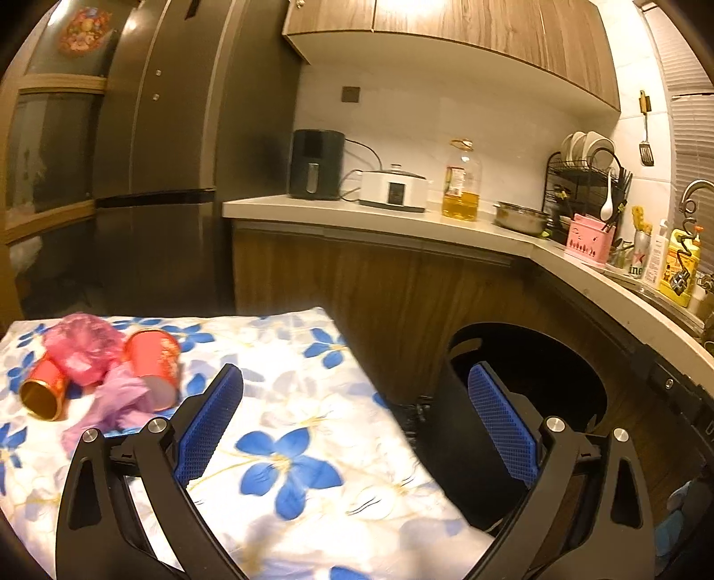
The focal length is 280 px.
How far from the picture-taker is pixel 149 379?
0.657 ft

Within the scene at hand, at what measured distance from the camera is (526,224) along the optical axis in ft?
3.181

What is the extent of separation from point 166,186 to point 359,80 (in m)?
1.006

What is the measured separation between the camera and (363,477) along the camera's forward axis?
21.1cm

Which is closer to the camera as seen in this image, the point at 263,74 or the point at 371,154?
the point at 263,74

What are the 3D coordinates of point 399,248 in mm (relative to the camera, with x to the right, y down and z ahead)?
(129, -126, 788)

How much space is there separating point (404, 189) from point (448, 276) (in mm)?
368

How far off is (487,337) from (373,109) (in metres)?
1.197

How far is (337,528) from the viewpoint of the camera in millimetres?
155

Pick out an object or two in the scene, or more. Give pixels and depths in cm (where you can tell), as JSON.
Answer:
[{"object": "tall grey fridge", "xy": [170, 147], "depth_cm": 62.0}, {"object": "pink bag", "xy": [83, 346]}, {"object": "flowered cloth", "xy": [286, 428], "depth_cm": 25.5}]

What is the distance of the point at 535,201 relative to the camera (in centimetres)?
113.8

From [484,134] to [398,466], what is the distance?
4.531 feet

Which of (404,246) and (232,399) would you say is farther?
(404,246)

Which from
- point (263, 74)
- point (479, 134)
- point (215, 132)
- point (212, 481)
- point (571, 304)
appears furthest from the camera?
point (479, 134)

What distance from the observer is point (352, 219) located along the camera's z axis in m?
0.764

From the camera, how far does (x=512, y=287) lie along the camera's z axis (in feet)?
2.543

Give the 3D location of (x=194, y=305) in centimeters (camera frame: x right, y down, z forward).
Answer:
(-53.7, 4.7, 81.1)

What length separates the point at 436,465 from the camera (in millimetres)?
264
